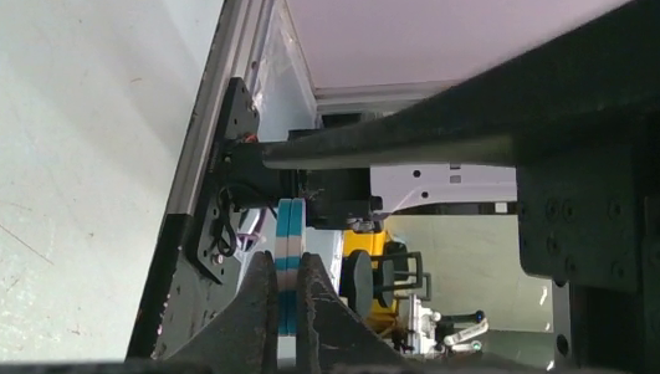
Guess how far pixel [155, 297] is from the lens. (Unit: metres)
0.397
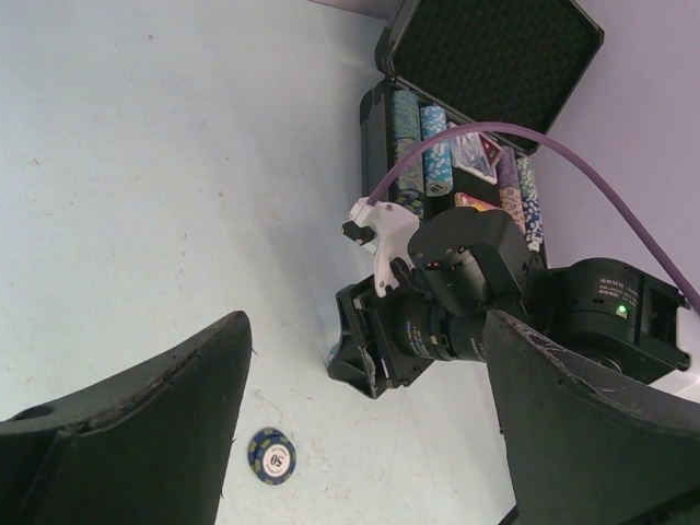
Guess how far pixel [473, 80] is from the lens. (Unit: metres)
0.650
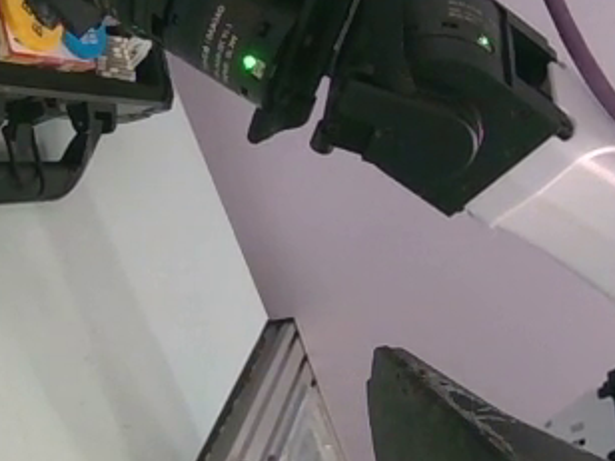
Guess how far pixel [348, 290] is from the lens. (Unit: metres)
0.886
